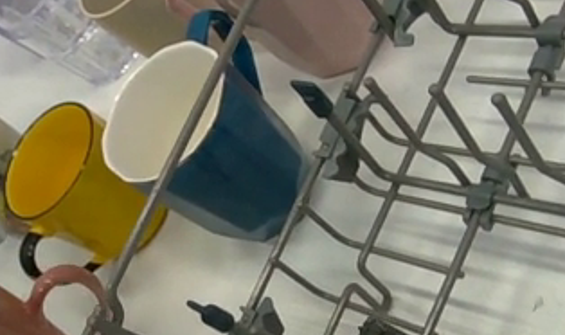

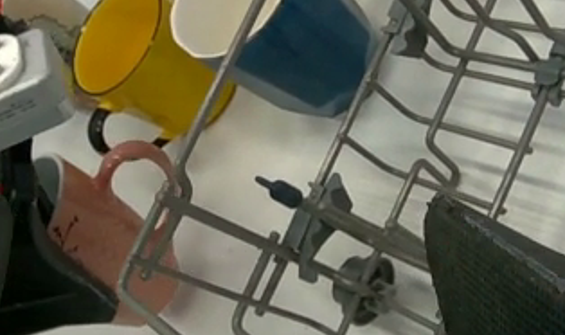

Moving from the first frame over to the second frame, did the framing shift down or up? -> down
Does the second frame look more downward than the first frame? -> yes
